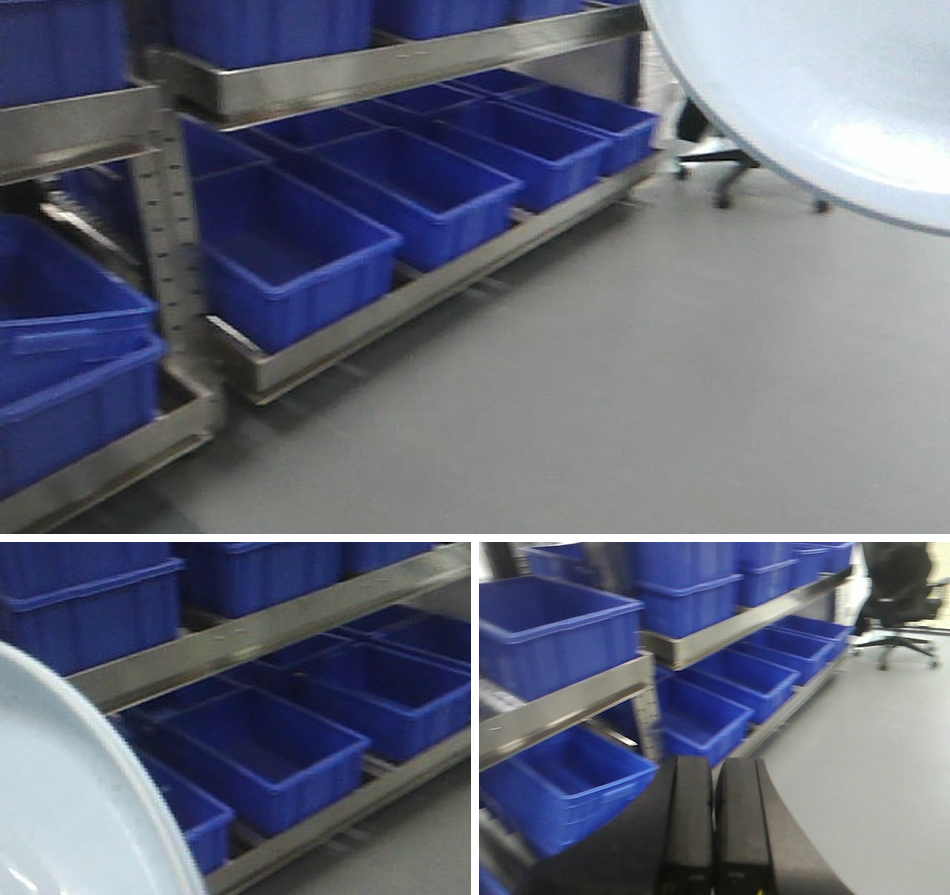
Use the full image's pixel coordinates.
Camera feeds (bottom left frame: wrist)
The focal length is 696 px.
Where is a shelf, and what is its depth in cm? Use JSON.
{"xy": [305, 623], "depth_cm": 167.8}
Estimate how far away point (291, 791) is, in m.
1.777
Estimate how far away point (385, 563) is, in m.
1.844
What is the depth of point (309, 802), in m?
1.873
